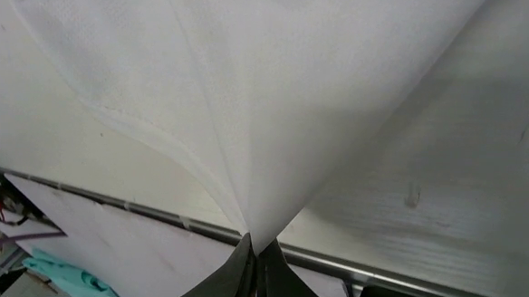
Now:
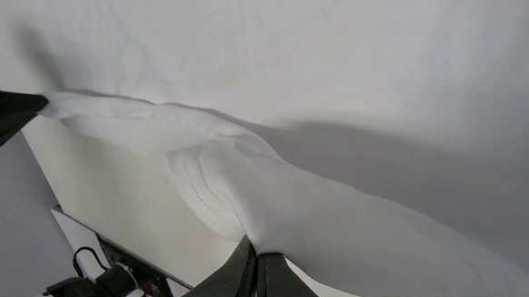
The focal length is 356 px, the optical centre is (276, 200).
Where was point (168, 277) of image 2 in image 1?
[8, 174]
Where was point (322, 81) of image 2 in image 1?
out of view
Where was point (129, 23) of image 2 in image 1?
out of view
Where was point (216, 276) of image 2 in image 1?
on the gripper
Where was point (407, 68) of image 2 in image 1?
out of view
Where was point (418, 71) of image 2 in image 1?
out of view
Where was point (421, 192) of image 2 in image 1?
out of view
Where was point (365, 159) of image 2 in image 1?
out of view
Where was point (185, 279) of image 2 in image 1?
[22, 169]
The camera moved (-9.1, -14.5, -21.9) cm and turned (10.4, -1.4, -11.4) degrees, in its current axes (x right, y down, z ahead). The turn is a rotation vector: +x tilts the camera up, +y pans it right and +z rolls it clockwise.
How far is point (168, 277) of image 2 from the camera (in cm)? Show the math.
Match in image 1: (8, 174)
Lens distortion: small
Without the rotation = (8, 174) rotated by (-10.4, 1.4, 11.4) degrees = (28, 188)
Disparity in x = 28 - 168 = -140 px
Pixels from centre = 28 - 276 = -248 px
Depth = (focal length · move right - pixels from centre · move ahead) / disparity = (356 · (-9.1) - (-248) · (-21.9)) / (-140) = (-3239.6 - 5431.2) / (-140) = -8670.8 / (-140) = 61.9 cm
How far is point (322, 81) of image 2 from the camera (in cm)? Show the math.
Match in image 1: out of view, so can't triangulate
Depth by eye ≈ 25.0 cm
